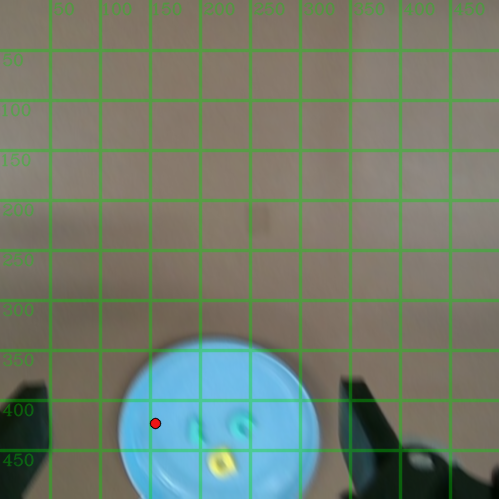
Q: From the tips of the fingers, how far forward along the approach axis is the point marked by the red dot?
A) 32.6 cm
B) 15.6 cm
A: A
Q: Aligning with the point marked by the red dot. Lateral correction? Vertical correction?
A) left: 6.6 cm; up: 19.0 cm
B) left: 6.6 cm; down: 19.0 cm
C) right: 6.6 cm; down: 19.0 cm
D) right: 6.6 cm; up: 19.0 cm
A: B
